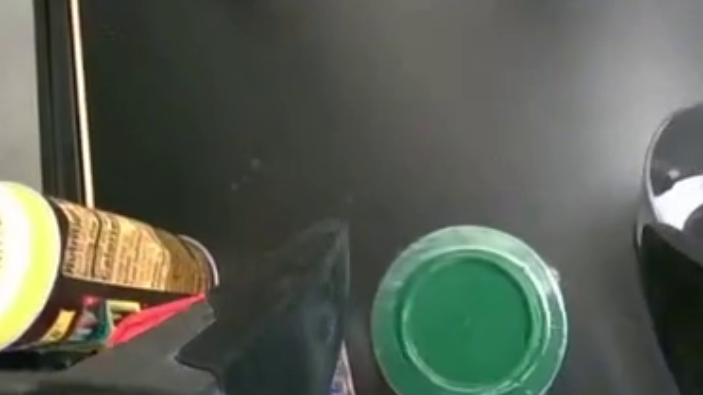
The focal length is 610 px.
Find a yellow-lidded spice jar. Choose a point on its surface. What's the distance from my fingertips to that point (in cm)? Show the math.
Where the fingertips would meet: pixel (500, 246), depth ≈ 10.9 cm
Yellow-lidded spice jar: pixel (4, 261), depth ≈ 16.3 cm
Forward = object depth − fingertip depth = 16.3 − 10.9 = 5.4 cm
Right of the fingertips ≈ -12.8 cm
Down from the fingertips ≈ 1.3 cm
Distance = √(forward² + right² + down²) = √(5.4² + (-12.8)² + 1.3²) = 14.0 cm
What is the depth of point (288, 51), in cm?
29.1
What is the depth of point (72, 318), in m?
0.182
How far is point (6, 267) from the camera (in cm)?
16.2
